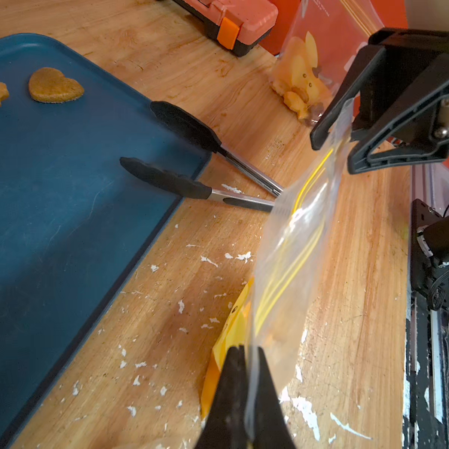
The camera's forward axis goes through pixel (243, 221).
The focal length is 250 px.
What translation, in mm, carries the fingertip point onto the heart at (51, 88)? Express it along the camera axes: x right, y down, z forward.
(-224, -186, 188)
